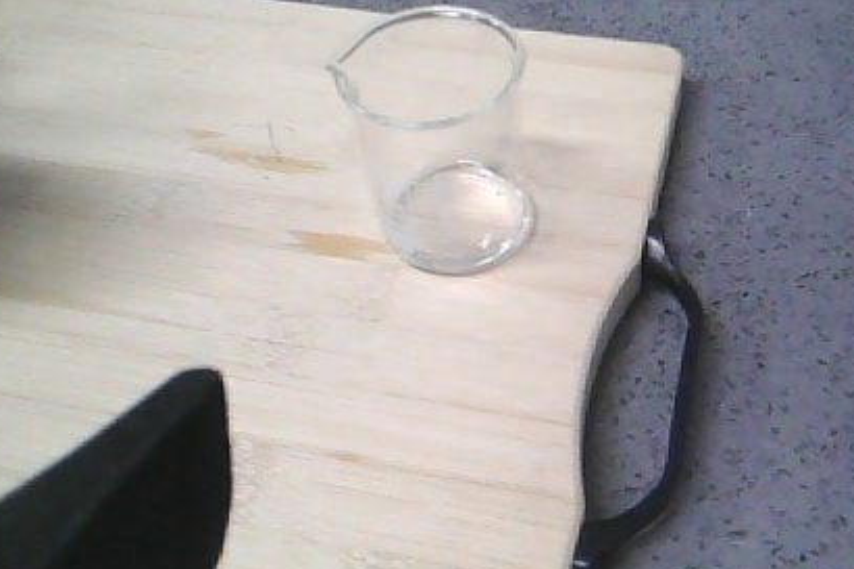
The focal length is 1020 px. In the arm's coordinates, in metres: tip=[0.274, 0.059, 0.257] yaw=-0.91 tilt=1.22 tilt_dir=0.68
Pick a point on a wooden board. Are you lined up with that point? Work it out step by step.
Wooden board: at (132, 151)
Where the gripper would land if lowered straight down: below the image
Error right in the image ≈ -0.150 m
Error up in the image ≈ 0.191 m
Image right, in the arm's axes = (cos(yaw), sin(yaw)) = (cos(-0.91), sin(-0.91)) = (0.614, -0.790)
Image up, in the arm's axes = (-sin(yaw), cos(yaw)) = (0.790, 0.614)
Move = error right * image right + error up * image up = -0.150 * (0.614, -0.790) + 0.191 * (0.790, 0.614) = (0.059, 0.236) m
New position = tip + move = (0.274, 0.059) + (0.059, 0.236) = (0.333, 0.295) m
Length of the move = sqrt(0.059^2 + 0.236^2) = 0.243 m
Lined up (within 0.02 m)? 0.243 >= 0.02, so no
